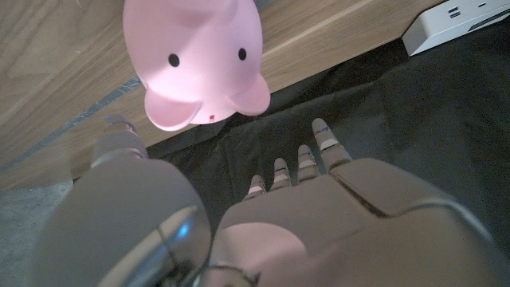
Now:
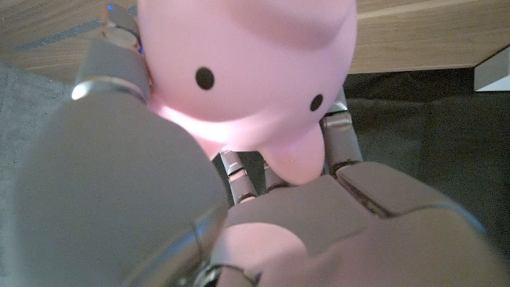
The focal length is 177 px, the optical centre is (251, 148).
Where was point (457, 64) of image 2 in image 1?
[387, 40]
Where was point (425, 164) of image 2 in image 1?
[395, 133]
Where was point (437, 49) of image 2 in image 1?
[365, 36]
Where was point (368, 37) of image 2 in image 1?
[306, 50]
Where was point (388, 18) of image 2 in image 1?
[315, 33]
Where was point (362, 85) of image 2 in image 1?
[320, 84]
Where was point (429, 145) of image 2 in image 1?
[392, 115]
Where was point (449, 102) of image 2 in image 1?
[393, 73]
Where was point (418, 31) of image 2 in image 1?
[343, 32]
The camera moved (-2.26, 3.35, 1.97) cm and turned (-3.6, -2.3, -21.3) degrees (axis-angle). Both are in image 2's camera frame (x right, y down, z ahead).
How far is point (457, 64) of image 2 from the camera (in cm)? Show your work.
In image 1: (387, 40)
Lens distortion: small, but non-square pixels can throw off triangulation
Depth by eye ≈ 33.3 cm
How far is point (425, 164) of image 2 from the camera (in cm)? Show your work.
In image 1: (395, 133)
Lens distortion: small
Corrected for the turn = (395, 133) rotated by (3.6, 2.3, 21.3) degrees = (404, 178)
Disparity in x = 404 − 425 = -21 px
Pixels from centre = 404 − 251 = 153 px
Depth = (focal length × move right − pixels from centre × move ahead) ÷ disparity = (177 × (-2.26) − 153 × 1.97) ÷ (-21) = (-400.02 − 301.41) ÷ (-21) = -701.43 ÷ (-21) = 33.4 cm
